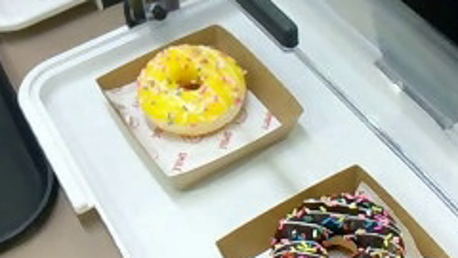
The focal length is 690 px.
The estimated width of the yellow donut at (191, 86) is 9.0 cm.
